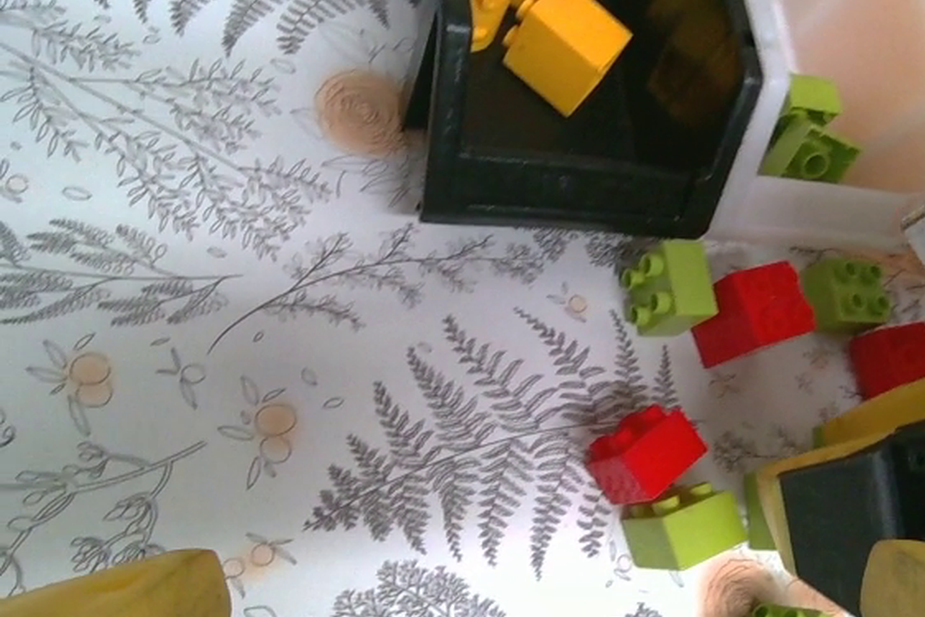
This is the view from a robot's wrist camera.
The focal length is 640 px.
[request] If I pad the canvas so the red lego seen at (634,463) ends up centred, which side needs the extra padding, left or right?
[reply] right
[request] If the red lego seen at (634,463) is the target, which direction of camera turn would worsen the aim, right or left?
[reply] left
